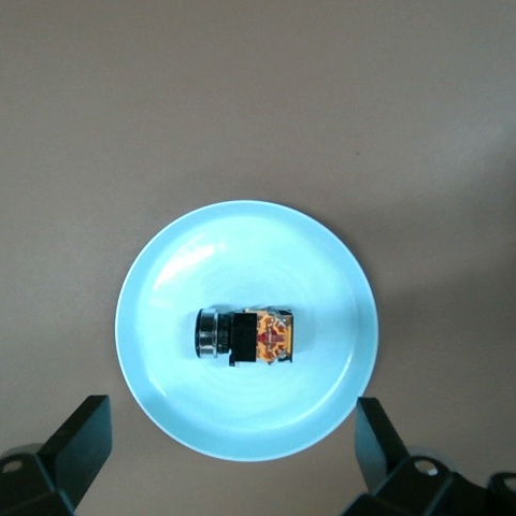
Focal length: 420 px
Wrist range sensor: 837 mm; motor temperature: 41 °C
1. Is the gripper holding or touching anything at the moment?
It isn't holding anything, and the space between its fingers is free of any grasped object.
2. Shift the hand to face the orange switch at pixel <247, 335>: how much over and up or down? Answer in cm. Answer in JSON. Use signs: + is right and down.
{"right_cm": 0.2, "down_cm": -0.3}
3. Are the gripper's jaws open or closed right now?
Open, spread wide apart
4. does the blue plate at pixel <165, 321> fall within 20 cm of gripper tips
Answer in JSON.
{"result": true}
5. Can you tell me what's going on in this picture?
A small black and orange part with a silvery ring lies on a round light blue plate on a plain greyish-brown surface, with two dark gripper fingers at the bottom corners.
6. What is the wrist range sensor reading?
The wrist range sensor reads 837 mm.
